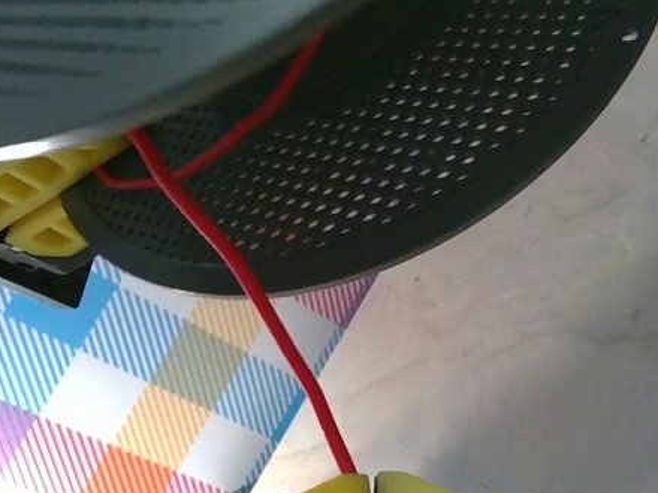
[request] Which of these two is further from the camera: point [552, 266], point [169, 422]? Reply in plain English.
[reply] Looking at point [552, 266] and point [169, 422], the one further back is point [169, 422].
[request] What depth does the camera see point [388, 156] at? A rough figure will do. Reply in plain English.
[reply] Point [388, 156] appears at a camera distance of 0.14 m.
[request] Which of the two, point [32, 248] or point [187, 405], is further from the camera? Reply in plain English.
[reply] Between point [187, 405] and point [32, 248], the one that lies farther from the camera is point [187, 405].
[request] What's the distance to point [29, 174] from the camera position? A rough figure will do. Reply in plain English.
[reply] From the viewpoint of this photo, point [29, 174] is 0.18 m away.
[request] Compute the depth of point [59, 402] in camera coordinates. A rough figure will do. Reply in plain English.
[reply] In this image, the depth of point [59, 402] is roughly 0.69 m.
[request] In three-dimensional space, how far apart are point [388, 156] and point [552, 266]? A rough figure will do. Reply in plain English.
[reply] As the crow flies, point [388, 156] to point [552, 266] is 0.35 m.
